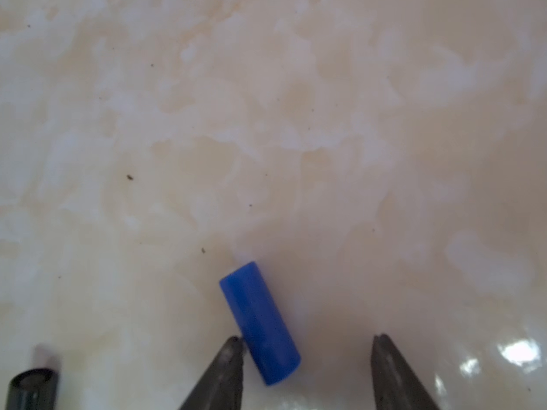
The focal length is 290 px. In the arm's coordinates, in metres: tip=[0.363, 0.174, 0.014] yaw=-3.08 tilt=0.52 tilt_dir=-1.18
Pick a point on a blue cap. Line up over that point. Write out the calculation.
Blue cap: at (271, 347)
Spot straight below the gripper: (306, 342)
Gap right in the image: about -0.010 m
Gap up in the image: about 0.001 m
Image right, in the arm's axes = (cos(yaw), sin(yaw)) = (cos(-3.08), sin(-3.08)) = (-0.998, -0.062)
Image up, in the arm's axes = (-sin(yaw), cos(yaw)) = (0.062, -0.998)
Move = gap right * image right + gap up * image up = -0.010 * (-0.998, -0.062) + 0.001 * (0.062, -0.998) = (0.010, 0.000) m
Goal = tip + move = (0.363, 0.174) + (0.010, 0.000) = (0.373, 0.174) m
Distance to move = sqrt(0.010^2 + 0.000^2) = 0.010 m
Already lined up (within 0.02 m)? 0.010 < 0.02, so yes
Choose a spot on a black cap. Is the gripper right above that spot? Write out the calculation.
Black cap: at (31, 396)
Spot straight below the gripper: (306, 342)
Gap right in the image: about -0.099 m
Gap up in the image: about -0.021 m
Image right, in the arm's axes = (cos(yaw), sin(yaw)) = (cos(-3.08), sin(-3.08)) = (-0.998, -0.062)
Image up, in the arm's axes = (-sin(yaw), cos(yaw)) = (0.062, -0.998)
Move = gap right * image right + gap up * image up = -0.099 * (-0.998, -0.062) + (-0.021) * (0.062, -0.998) = (0.098, 0.027) m
Goal = tip + move = (0.363, 0.174) + (0.098, 0.027) = (0.461, 0.201) m
Distance to move = sqrt(0.098^2 + 0.027^2) = 0.102 m
Lined up (within 0.02 m)? 0.102 >= 0.02, so no
